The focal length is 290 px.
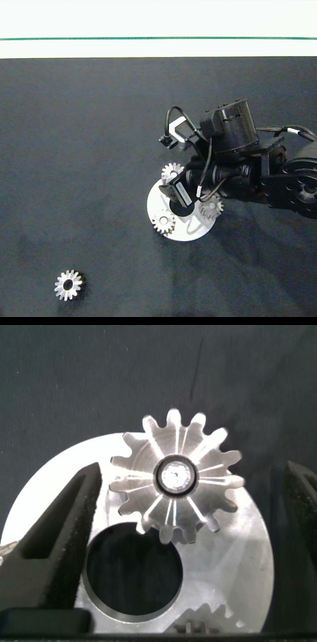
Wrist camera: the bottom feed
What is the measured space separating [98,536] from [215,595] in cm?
6.5

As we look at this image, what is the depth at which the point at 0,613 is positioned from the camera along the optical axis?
66 mm

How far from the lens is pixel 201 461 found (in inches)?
4.12

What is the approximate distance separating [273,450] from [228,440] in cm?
2.3

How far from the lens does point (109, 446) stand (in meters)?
0.14

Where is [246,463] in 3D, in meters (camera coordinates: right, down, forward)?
(0.044, -0.010, 0.141)

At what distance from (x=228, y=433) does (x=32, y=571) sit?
0.348ft

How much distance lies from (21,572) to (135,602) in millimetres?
83

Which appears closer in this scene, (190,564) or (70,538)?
(70,538)

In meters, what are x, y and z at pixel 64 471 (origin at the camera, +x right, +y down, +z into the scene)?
(-0.045, -0.006, 0.140)

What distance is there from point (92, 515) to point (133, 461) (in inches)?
1.09

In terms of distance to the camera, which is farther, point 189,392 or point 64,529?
point 189,392

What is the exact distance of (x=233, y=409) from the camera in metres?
0.14

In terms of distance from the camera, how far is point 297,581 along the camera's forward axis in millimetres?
141

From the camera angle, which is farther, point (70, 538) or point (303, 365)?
point (303, 365)

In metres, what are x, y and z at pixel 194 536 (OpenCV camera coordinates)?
(0.013, 0.019, 0.104)

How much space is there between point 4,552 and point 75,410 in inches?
2.95

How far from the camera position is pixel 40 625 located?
0.06 m

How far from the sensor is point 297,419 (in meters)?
0.14

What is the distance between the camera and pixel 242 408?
140 millimetres

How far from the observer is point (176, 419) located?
108mm
